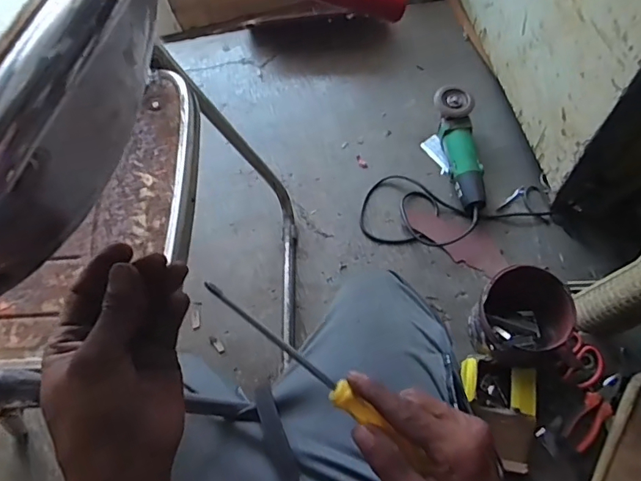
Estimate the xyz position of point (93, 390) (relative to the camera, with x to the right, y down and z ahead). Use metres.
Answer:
(-0.131, 0.087, 0.301)

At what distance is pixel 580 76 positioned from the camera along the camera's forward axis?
29.02 inches

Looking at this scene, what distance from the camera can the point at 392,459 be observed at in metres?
0.324

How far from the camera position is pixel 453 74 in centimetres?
107.9

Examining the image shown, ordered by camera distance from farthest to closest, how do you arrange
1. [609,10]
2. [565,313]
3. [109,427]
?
[565,313] → [609,10] → [109,427]

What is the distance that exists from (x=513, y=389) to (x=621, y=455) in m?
0.196

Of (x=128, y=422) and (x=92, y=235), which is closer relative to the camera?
(x=128, y=422)

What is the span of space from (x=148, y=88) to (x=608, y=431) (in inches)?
34.39

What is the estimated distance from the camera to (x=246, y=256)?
959mm

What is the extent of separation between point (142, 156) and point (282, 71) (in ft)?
2.125

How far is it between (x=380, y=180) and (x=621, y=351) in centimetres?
55.7

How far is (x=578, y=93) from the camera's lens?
2.469 ft

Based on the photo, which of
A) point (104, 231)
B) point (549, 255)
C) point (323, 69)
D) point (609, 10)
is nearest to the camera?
point (104, 231)

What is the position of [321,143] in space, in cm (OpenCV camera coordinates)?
(0.5, -21.4, 105.6)

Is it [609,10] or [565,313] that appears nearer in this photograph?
[609,10]

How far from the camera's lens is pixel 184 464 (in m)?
0.621

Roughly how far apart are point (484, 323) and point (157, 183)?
511 mm

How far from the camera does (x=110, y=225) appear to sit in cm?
54.3

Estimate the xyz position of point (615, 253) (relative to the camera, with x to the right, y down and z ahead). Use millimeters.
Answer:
(575, 25, 893)

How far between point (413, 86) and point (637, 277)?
633 mm

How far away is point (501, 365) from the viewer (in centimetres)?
79.9

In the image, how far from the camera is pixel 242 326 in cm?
90.9

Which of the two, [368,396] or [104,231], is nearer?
[368,396]
